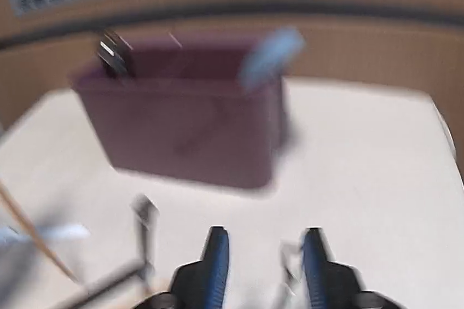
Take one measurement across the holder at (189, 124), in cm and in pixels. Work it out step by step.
Physical size ~ 12.6 cm
Opposite edges: (179, 178), (180, 41)
Size in pixels = sqrt((180 - 179)**2 + (178 - 41)**2) = 137 px
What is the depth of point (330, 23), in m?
0.37
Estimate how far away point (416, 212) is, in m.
0.25
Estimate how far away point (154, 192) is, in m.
0.29
